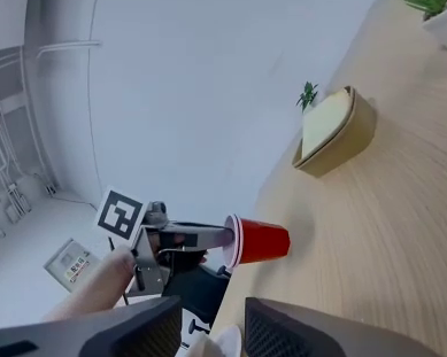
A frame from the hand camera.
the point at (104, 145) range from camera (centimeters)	128.2
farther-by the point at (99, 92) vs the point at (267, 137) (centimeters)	17.5
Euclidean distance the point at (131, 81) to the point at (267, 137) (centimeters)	86.3
